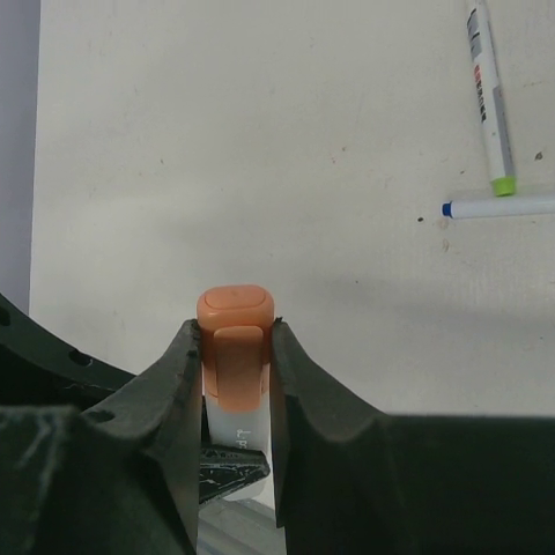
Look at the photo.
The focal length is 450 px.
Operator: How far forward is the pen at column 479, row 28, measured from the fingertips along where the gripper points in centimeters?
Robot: 16.4
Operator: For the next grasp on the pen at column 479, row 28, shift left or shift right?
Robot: right
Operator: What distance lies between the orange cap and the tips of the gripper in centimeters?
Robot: 1.6
